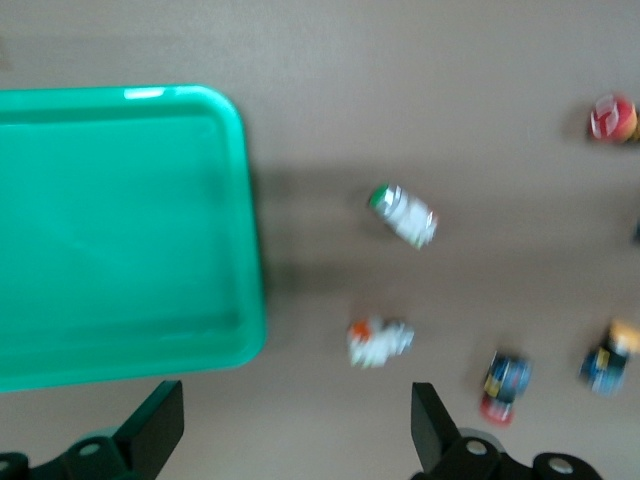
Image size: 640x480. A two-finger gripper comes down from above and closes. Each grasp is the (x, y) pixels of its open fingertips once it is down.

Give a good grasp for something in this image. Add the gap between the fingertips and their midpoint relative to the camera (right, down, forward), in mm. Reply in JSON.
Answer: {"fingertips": [[467, 398], [517, 402]], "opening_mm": 70, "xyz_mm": [211, 194, 479]}

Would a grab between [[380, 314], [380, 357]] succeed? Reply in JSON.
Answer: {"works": true}

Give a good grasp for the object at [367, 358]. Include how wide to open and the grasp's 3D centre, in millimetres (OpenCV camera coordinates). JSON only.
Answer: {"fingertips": [[343, 342], [416, 330]], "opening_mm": 82, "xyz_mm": [62, 101, 426]}

